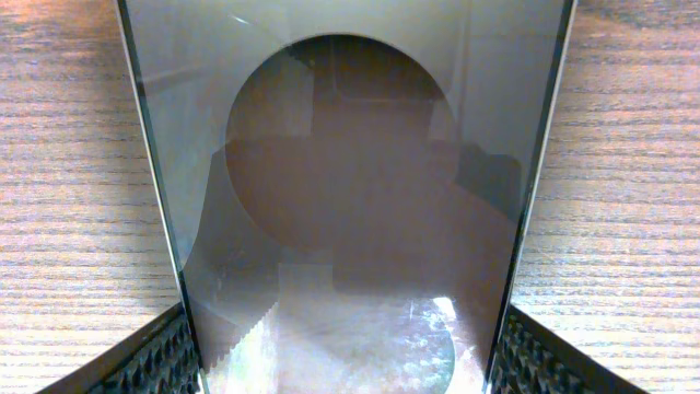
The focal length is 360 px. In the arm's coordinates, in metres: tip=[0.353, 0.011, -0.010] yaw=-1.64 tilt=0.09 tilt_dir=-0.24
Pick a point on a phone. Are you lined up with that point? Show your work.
Phone: pixel (346, 118)
Going straight down, the gripper lands at: (349, 323)
Offset right in the picture ≈ -0.001 m
Offset up in the picture ≈ 0.055 m
Picture right, in the arm's axes = (cos(yaw), sin(yaw)) = (cos(-1.64), sin(-1.64)) = (-0.069, -0.998)
Picture up, in the arm's axes = (-sin(yaw), cos(yaw)) = (0.998, -0.069)
Move = offset right · picture right + offset up · picture up = -0.001 · (-0.069, -0.998) + 0.055 · (0.998, -0.069) = (0.055, -0.003) m
Goal = tip + move = (0.353, 0.011) + (0.055, -0.003) = (0.408, 0.008) m
Distance to move = √(0.055² + (-0.003)²) = 0.055 m
Lined up (within 0.02 m)? 0.055 ≥ 0.02, so no
